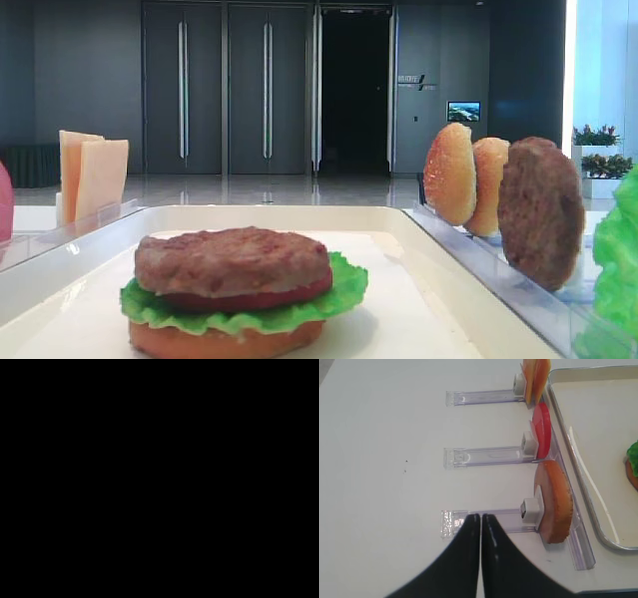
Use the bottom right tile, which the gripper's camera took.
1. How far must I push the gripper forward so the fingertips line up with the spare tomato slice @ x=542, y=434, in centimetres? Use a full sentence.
Measured along the approach axis, the fingertips are short of the spare tomato slice @ x=542, y=434 by 24 centimetres.
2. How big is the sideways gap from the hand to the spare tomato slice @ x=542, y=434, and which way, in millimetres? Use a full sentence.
Seen from the wrist camera, the spare tomato slice @ x=542, y=434 is offset from the fingertips by 93 millimetres to the right.
